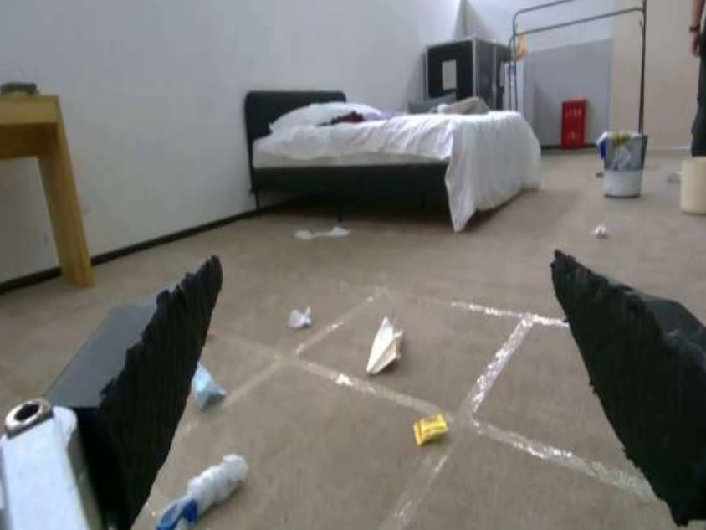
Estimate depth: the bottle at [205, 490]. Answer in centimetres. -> It's about 82.0 cm away.
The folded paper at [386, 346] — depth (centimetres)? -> Somewhere near 128.9 cm.
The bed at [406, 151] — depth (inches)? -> It's about 108.0 in away.
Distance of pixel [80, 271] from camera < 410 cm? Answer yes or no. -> yes
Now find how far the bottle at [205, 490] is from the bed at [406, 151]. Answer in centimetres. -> 223.0 cm
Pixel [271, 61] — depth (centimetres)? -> 384.5 cm.
